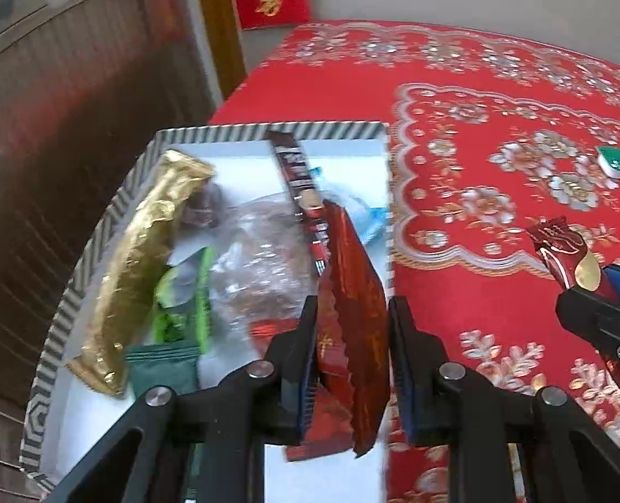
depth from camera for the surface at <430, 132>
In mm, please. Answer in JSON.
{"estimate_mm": 314}
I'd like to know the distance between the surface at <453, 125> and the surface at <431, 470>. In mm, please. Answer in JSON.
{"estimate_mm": 320}
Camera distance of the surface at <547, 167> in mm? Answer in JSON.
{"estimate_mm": 268}
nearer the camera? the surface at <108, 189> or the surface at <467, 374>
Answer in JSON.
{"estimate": "surface at <467, 374>"}
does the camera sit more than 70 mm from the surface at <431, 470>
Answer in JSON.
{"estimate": true}
